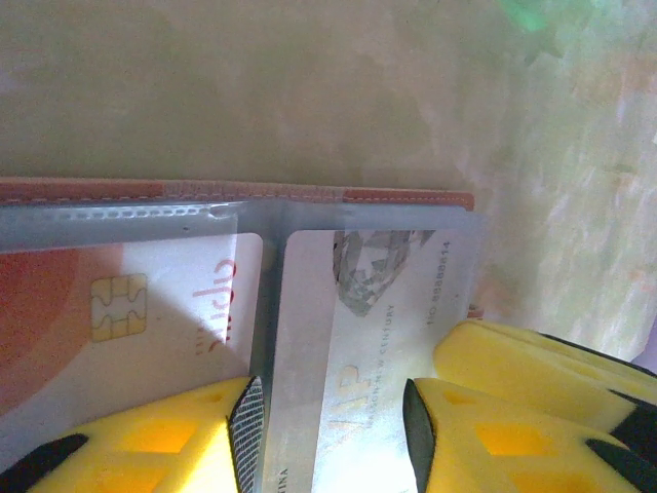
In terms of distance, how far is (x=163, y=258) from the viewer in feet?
0.23

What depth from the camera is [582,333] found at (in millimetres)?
284

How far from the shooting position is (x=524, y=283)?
0.19 meters

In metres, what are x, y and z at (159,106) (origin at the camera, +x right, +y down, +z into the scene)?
(-0.030, -0.025, 0.071)

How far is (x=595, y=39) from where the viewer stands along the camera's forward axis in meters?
0.17

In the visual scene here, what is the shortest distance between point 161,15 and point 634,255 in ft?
1.23

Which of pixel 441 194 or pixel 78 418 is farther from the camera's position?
pixel 441 194

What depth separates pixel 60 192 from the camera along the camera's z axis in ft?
0.20

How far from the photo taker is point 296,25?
0.08 meters

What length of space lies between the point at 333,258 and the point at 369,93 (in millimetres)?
42

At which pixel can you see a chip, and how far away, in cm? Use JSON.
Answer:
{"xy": [124, 298], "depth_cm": 6.6}

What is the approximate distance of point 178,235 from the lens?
71 mm

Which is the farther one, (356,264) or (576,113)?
(576,113)

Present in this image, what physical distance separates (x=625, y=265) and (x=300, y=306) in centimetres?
32.1

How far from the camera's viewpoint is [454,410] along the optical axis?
0.236ft

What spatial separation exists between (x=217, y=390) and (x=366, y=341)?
0.04m

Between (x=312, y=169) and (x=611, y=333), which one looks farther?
(x=611, y=333)

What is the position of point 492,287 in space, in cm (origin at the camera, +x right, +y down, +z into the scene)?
(7.0, 1.8, 17.3)
